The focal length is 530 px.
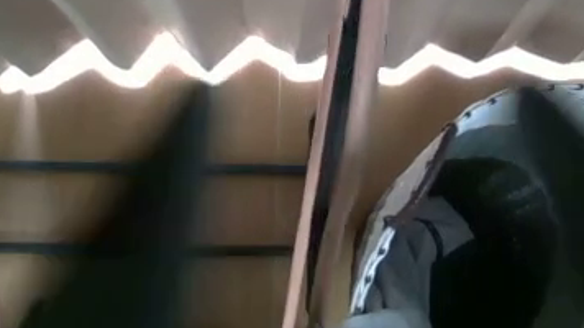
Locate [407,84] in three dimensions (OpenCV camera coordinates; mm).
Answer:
(244, -165, 1093)

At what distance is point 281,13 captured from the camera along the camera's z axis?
97.2cm

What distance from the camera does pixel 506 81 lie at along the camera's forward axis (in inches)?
42.80

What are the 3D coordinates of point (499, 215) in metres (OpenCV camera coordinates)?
(0.385, 0.096, 0.973)

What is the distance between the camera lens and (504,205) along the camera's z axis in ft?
3.16

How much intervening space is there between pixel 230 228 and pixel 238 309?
0.15 m

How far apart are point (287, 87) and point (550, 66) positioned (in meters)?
0.57

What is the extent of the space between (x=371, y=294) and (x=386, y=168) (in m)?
0.47

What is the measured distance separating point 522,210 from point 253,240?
0.51 metres

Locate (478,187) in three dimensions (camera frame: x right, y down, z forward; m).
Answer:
(0.346, 0.044, 0.972)

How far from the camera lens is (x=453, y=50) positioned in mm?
1066

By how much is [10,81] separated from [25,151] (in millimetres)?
145

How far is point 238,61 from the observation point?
1116 mm

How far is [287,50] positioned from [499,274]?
0.60 metres

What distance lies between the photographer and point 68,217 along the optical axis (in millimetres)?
1072

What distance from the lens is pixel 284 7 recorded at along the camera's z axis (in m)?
0.94

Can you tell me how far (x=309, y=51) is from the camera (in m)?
1.07

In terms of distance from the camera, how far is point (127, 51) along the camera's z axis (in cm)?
104.2
